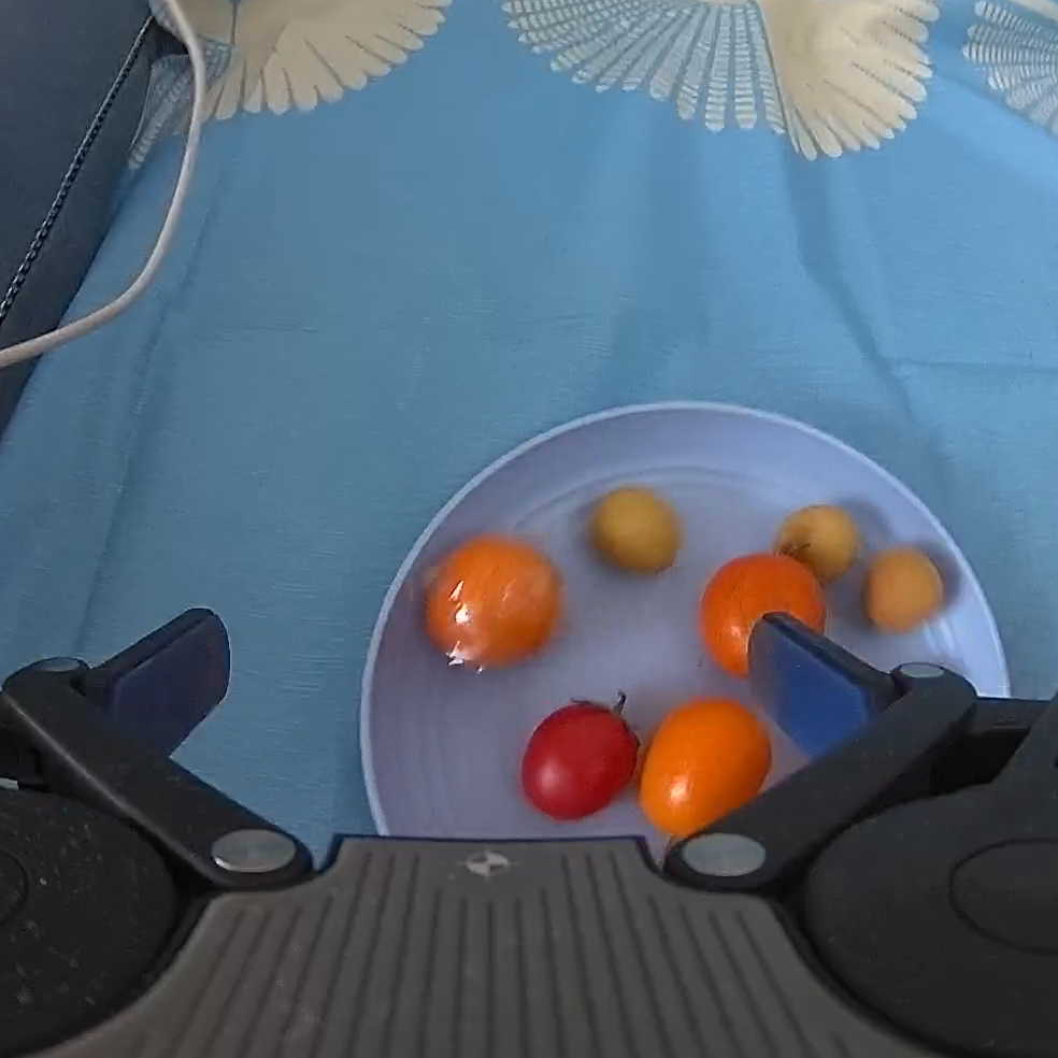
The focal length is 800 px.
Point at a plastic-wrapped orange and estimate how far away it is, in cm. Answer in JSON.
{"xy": [492, 599], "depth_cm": 21.3}
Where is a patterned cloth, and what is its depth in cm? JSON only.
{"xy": [731, 28], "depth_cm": 36.6}
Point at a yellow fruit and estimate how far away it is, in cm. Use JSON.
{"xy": [903, 587], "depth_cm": 21.5}
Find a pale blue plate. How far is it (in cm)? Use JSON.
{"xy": [731, 439], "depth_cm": 24.8}
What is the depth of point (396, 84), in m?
0.37
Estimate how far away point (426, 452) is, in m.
0.27
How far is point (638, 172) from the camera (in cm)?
32.5
